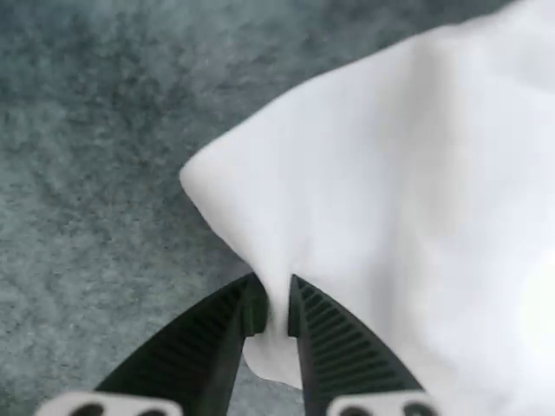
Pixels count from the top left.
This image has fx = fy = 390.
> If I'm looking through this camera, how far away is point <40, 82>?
The camera is 10.8 centimeters from point <40, 82>.
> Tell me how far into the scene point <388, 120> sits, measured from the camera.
11.2 centimeters or so.
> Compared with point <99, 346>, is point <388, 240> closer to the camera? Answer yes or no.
yes
